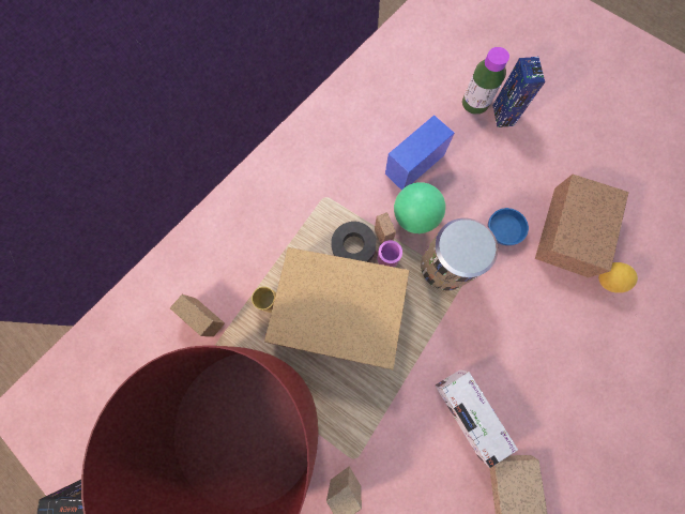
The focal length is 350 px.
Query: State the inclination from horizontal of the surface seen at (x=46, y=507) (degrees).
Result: 0°
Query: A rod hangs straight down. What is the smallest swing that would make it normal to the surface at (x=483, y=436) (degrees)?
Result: 0°
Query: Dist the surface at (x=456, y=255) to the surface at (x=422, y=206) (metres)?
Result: 0.092 m
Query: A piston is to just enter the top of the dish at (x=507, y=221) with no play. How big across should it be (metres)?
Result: 0.053 m
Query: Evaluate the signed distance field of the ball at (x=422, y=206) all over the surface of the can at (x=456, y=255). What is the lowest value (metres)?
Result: 0.014 m
